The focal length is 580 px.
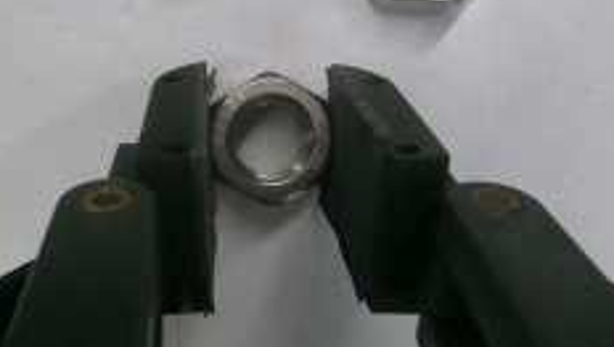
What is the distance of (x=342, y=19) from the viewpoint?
0.357 feet

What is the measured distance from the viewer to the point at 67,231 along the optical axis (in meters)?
0.066

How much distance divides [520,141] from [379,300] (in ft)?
0.157

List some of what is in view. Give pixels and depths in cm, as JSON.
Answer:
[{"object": "steel hex nut", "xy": [271, 139], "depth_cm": 10.0}]

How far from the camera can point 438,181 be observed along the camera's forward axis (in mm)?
80

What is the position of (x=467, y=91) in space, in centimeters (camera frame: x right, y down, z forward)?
(3.0, -1.6, 11.3)

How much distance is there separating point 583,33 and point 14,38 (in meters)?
0.107

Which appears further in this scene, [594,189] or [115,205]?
[594,189]

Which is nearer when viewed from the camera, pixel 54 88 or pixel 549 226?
pixel 549 226

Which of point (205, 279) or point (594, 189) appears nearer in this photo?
point (205, 279)

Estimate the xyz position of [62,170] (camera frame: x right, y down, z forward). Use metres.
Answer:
(-0.046, 0.000, 0.103)

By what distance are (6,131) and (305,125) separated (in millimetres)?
55

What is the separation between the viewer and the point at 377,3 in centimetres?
10.7

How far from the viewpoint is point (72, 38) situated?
101 millimetres

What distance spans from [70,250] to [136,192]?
0.013 m

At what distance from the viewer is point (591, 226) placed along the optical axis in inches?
4.69

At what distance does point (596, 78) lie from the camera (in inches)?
4.62

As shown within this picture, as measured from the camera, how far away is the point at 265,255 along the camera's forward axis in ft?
0.359
